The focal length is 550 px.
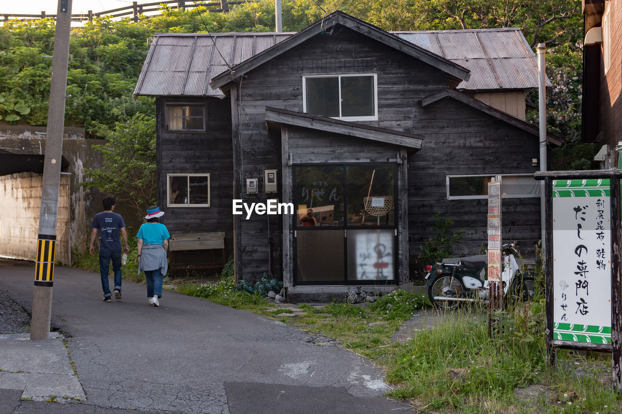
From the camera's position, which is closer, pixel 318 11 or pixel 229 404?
pixel 229 404

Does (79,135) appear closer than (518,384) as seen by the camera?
No

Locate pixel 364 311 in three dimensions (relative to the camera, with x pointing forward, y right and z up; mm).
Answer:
(9852, 966, -1879)

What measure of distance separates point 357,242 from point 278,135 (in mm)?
3414

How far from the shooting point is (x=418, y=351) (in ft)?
19.9

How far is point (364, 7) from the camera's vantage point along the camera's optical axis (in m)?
27.5

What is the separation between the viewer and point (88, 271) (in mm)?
16531

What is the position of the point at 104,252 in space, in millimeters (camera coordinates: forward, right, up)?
(10016, -3771, -826)

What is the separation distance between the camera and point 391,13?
24.7 metres

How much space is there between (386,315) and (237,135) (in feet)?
18.7

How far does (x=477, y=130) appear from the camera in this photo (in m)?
13.4

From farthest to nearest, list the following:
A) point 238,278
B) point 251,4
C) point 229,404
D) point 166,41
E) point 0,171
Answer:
1. point 251,4
2. point 0,171
3. point 166,41
4. point 238,278
5. point 229,404

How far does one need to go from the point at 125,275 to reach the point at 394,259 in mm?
7930

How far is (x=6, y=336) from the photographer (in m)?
7.09

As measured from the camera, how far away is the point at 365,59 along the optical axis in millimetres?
12875

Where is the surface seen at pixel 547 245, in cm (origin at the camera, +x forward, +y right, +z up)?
(539, 233, -38)

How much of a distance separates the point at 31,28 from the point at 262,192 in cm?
2160

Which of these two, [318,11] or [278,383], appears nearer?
[278,383]

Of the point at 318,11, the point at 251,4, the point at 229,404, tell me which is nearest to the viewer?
the point at 229,404

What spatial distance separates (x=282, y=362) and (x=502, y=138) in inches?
364

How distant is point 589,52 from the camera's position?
51.7 feet

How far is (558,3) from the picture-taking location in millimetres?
21594

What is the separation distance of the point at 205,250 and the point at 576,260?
38.3 ft
